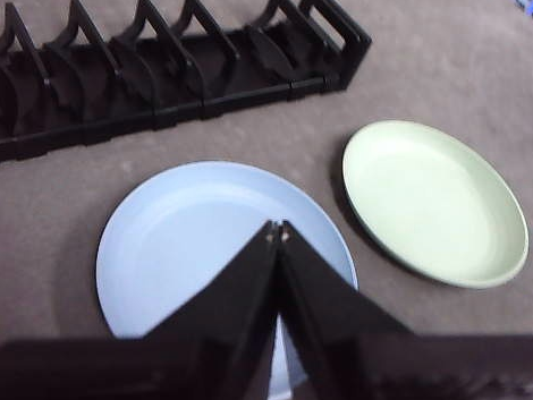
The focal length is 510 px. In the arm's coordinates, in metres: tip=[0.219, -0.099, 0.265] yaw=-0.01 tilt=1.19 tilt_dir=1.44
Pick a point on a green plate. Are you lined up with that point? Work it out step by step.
Green plate: at (429, 198)
Where the gripper would land if it went straight down: below the image
Error right in the image ≈ 0.242 m
Error up in the image ≈ 0.271 m
Image right, in the arm's axes = (cos(yaw), sin(yaw)) = (cos(-0.01), sin(-0.01)) = (1.000, -0.010)
Image up, in the arm's axes = (-sin(yaw), cos(yaw)) = (0.010, 1.000)
Move = error right × image right + error up × image up = 0.242 × (1.000, -0.010) + 0.271 × (0.010, 1.000) = (0.245, 0.269) m
Goal = tip + move = (0.219, -0.099) + (0.245, 0.269) = (0.464, 0.170) m
Distance to move = √(0.245² + 0.269²) = 0.364 m
Lined up (within 0.02 m)? 0.364 ≥ 0.02, so no
